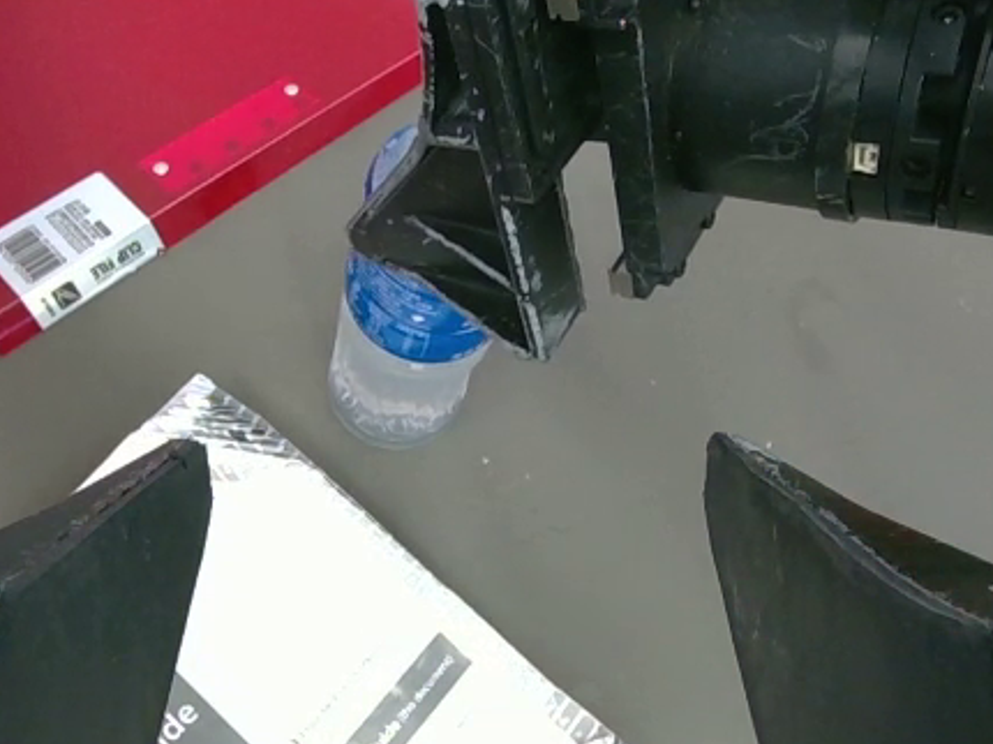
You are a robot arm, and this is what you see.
Query: How far does the white setup booklet sit to either side of the jaws?
Result: left: 3.5 centimeters
Query: Give the along-axis distance from the fingertip plane to the bottle.
Result: 13.1 centimeters
Query: The white setup booklet is how far from the camera?
Result: 35.3 centimeters
Query: How far must I translate sideways so my jaws align with the red folder?
Result: left: 20.4 centimeters
Query: To center the gripper on the bottle, go left or right?
Result: left
Query: From the fingertips, how far forward (along the gripper axis) is the red folder?
Result: 33.2 centimeters
